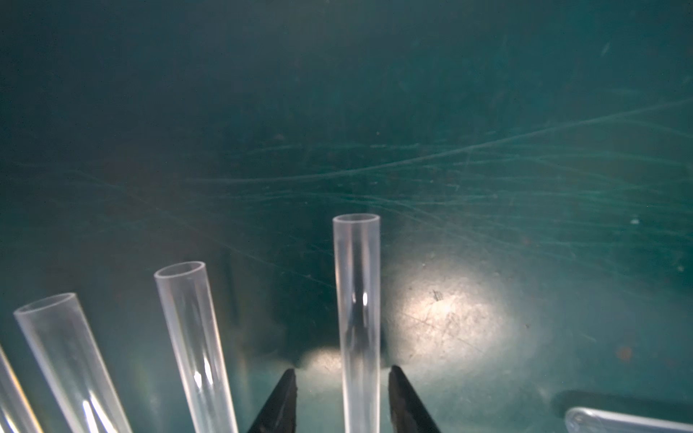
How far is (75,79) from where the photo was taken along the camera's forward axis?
0.080 metres

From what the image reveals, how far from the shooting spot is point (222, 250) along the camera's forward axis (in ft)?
0.304

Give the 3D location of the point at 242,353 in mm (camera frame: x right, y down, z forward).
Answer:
(-43, 51, 104)

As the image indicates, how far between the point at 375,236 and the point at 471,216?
35mm

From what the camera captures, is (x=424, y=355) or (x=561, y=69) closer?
(x=561, y=69)

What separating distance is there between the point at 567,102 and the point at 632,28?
2.3cm

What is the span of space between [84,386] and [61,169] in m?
0.083

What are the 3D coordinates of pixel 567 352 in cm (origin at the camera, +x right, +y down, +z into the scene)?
(9.2, 4.8, 9.9)

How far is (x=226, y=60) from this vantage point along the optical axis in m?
0.077

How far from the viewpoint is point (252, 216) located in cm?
8.9

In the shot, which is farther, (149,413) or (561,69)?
(149,413)

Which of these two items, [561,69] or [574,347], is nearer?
[561,69]

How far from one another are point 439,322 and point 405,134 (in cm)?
6.9

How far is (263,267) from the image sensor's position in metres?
0.094

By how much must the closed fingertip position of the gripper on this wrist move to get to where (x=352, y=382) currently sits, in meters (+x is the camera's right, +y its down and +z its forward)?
(0.004, 0.008, 0.002)

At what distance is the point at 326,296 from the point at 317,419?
59mm

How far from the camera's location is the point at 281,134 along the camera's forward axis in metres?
0.082

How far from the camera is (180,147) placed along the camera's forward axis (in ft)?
0.276

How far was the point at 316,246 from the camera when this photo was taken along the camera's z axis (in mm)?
91

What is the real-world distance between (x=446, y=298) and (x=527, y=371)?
0.049m

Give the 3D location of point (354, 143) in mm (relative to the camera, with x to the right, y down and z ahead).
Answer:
(4, -26, 82)

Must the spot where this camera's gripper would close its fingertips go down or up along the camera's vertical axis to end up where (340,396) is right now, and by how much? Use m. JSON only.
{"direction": "down", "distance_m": 0.019}

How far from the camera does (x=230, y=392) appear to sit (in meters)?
0.108

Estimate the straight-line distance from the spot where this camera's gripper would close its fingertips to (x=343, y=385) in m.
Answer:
0.015

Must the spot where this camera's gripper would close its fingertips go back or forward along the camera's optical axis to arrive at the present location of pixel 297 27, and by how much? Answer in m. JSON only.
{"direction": "back", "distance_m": 0.021}
